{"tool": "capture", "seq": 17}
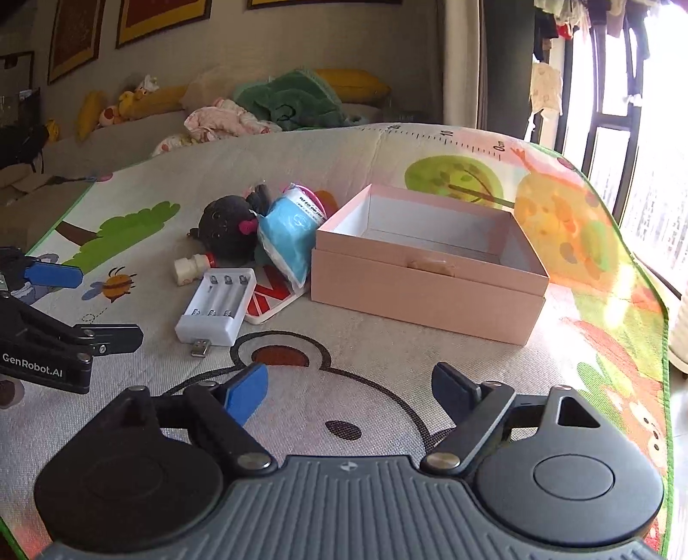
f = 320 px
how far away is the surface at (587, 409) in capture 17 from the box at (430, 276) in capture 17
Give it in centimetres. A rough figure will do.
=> About 19 centimetres
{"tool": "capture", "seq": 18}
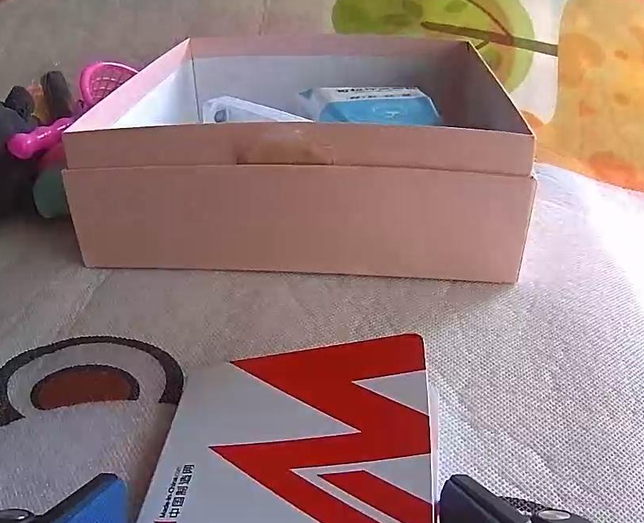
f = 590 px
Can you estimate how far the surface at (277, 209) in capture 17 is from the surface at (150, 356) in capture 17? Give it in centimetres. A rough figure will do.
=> About 17 centimetres
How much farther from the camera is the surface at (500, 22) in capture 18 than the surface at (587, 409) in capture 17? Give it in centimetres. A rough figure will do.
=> 38 centimetres
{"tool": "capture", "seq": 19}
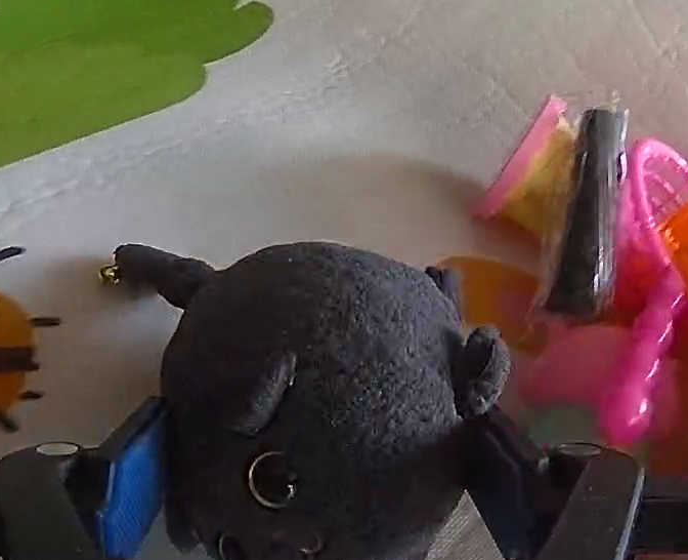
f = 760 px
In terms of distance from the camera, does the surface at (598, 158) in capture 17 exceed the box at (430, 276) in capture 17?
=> Yes
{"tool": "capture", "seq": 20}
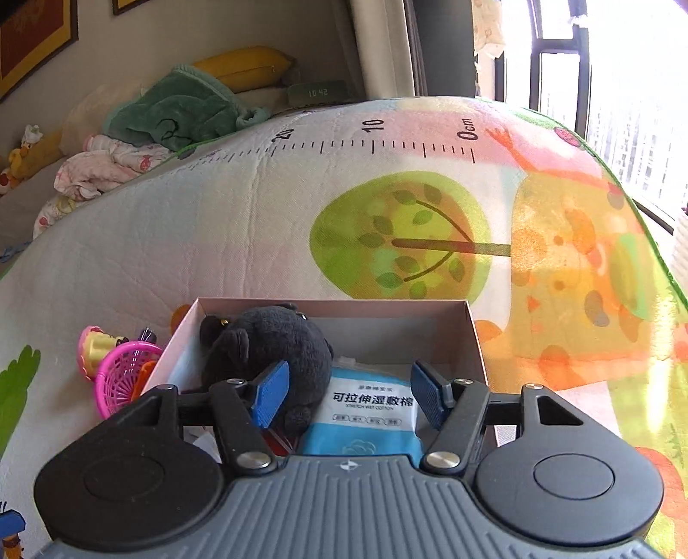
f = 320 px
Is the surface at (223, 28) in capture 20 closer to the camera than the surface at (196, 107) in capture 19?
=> No
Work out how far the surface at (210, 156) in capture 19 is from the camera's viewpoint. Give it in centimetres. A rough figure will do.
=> About 30 centimetres
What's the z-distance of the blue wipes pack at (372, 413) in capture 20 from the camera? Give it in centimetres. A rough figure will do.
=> About 17 centimetres
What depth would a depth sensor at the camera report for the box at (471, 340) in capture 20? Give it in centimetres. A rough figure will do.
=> About 18 centimetres
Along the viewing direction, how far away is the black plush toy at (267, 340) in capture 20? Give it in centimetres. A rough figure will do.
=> About 17 centimetres
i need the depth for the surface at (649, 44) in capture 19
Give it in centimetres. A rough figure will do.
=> About 35 centimetres
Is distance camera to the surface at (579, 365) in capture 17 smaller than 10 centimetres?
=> No
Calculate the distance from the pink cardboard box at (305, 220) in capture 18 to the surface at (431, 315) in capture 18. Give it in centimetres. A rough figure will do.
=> About 6 centimetres
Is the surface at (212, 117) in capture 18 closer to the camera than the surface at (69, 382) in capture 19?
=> No
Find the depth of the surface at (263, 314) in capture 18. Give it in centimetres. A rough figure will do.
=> About 24 centimetres
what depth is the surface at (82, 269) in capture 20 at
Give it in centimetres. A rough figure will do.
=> About 29 centimetres
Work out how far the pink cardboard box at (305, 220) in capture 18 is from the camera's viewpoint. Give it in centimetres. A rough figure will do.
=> About 25 centimetres
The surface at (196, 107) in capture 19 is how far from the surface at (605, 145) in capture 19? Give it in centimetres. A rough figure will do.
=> About 18 centimetres
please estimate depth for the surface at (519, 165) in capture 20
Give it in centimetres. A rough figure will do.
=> About 28 centimetres
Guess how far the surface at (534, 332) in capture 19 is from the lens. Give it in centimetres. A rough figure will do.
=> About 25 centimetres
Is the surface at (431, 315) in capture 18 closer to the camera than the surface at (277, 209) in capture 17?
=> Yes
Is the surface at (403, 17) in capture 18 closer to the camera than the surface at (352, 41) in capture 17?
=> Yes
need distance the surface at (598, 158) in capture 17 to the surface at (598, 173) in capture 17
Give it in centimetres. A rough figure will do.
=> About 15 centimetres
